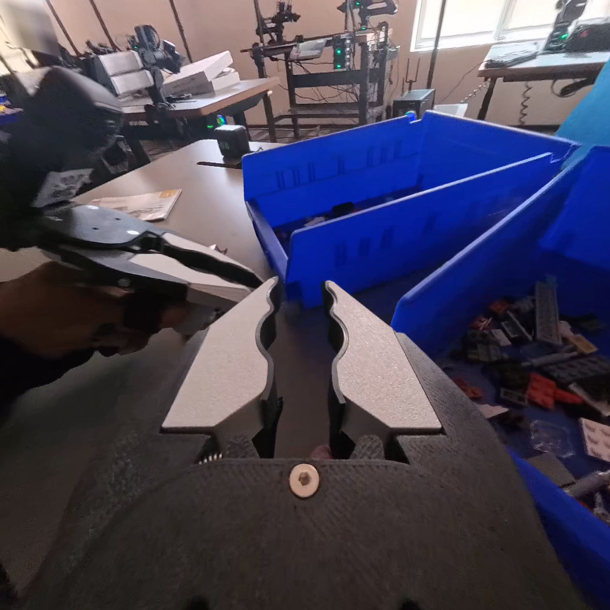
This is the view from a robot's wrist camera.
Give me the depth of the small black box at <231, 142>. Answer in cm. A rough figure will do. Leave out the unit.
62
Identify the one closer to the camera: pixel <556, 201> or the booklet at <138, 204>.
pixel <556, 201>
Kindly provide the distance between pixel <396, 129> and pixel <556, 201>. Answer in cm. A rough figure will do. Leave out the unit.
23
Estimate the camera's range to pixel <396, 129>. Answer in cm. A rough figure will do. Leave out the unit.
37
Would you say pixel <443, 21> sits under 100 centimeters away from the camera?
no
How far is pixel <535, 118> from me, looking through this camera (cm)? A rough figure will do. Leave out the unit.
262
